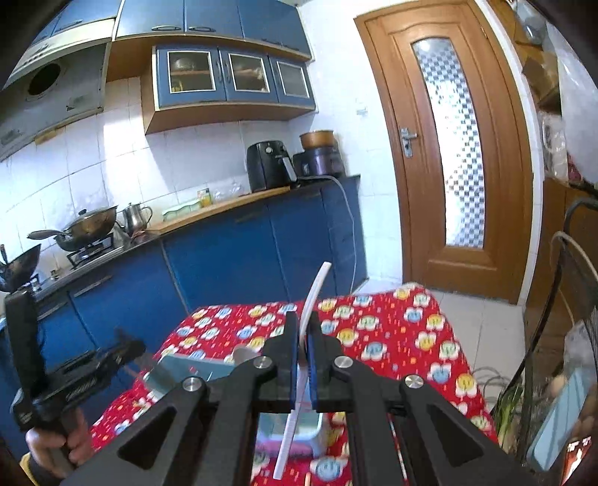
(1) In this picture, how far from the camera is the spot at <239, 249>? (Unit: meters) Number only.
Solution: 0.886
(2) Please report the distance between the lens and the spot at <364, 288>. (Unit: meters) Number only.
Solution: 1.609
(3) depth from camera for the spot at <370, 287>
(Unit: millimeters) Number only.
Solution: 1604
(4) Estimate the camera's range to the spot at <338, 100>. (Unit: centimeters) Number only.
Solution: 125.9
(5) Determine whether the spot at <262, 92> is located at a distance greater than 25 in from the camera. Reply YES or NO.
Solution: YES
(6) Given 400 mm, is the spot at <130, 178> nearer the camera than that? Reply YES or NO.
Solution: NO
